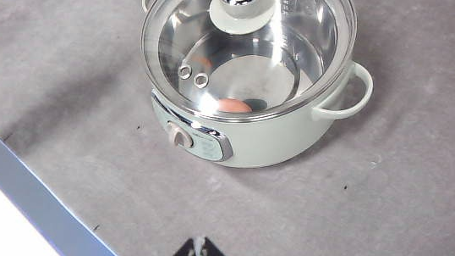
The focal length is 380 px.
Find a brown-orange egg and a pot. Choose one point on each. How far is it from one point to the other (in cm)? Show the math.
Brown-orange egg: pixel (234, 104), depth: about 50.0 cm
Pot: pixel (277, 136), depth: about 41.9 cm
Difference across the image: about 6.4 cm
Depth difference = 50.0 - 41.9 = 8.1 cm
Distance = sqrt(difference across the image^2 + depth difference^2) = sqrt(6.4^2 + 8.1^2) = 10.3 cm
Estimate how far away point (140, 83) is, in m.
0.600
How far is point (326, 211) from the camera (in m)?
0.473
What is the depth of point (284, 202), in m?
0.487
